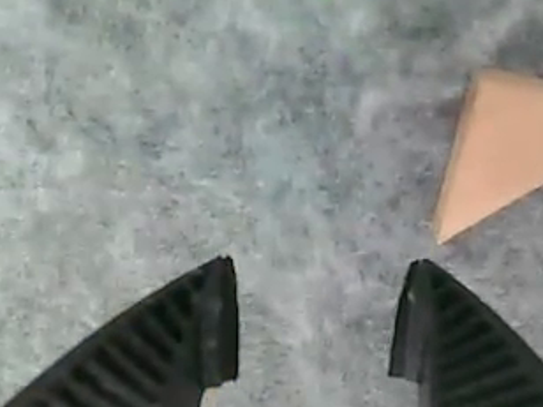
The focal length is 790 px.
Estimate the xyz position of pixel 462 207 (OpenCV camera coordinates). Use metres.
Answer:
(0.037, 0.001, 0.152)

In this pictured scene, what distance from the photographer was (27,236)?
0.547ft

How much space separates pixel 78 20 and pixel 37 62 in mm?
12

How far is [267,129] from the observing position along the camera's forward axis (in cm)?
15.4

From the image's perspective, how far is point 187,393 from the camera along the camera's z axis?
0.361 ft

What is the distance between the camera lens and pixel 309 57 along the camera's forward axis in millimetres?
147

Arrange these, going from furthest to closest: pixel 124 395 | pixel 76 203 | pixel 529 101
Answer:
pixel 76 203, pixel 529 101, pixel 124 395

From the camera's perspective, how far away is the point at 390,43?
0.477ft

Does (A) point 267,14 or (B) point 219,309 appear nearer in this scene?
(B) point 219,309

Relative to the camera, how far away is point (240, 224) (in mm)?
164

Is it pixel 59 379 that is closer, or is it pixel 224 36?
pixel 59 379

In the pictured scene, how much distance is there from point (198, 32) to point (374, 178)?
0.045 m

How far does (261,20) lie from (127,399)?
75 mm

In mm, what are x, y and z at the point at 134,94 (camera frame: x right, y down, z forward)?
(-26, -21, 152)

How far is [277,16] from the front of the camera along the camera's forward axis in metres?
0.144

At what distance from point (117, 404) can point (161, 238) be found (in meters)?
0.070

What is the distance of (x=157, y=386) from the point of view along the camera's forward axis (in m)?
0.101

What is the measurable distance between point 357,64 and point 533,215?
0.160 feet

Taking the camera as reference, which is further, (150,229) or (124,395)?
(150,229)

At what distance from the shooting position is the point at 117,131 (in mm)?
155

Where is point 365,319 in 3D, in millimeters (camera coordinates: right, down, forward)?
(21, 25, 173)

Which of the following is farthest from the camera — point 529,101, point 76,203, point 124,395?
point 76,203

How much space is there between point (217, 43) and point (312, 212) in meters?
0.040
